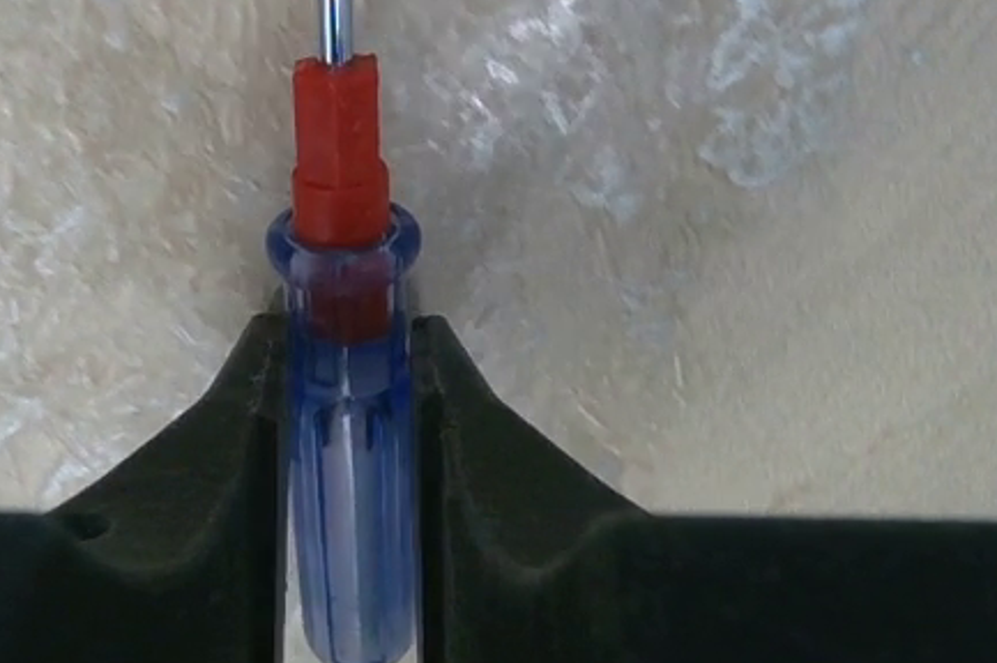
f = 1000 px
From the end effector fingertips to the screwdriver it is 2.3 cm.
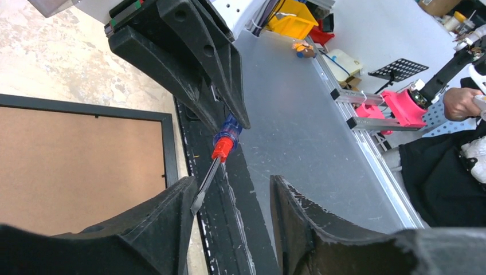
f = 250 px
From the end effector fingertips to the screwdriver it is 5.5 cm.
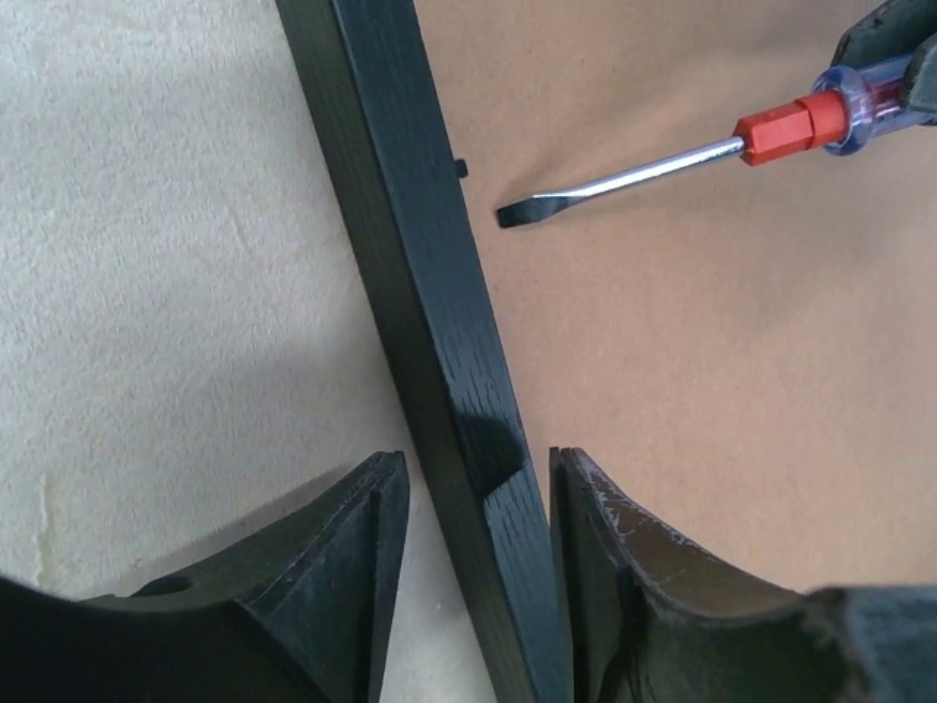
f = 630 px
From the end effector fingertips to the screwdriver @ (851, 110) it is 11.7 cm.
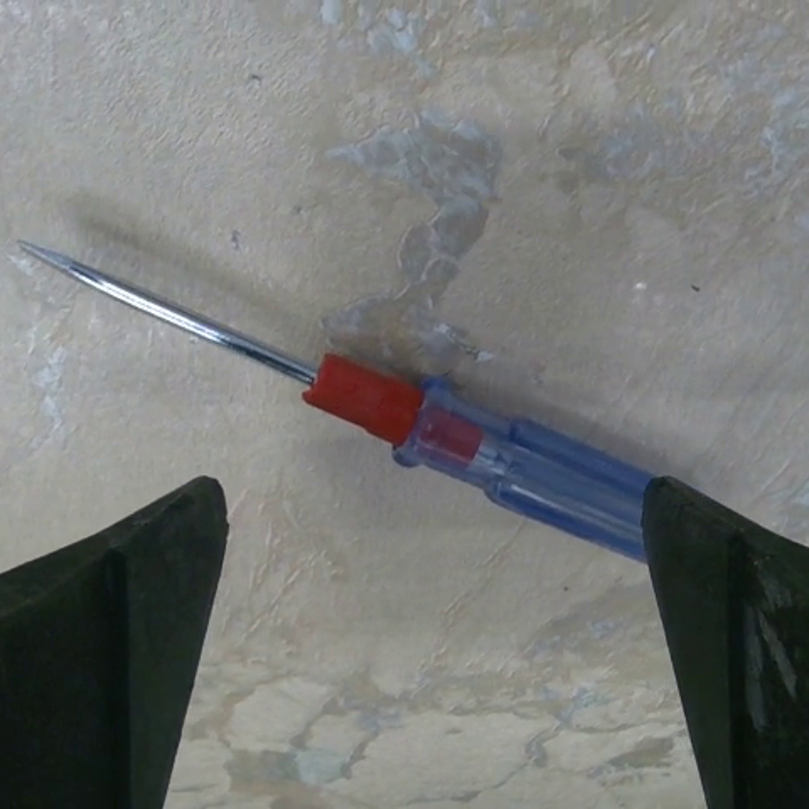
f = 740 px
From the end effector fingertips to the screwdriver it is 2.6 cm.
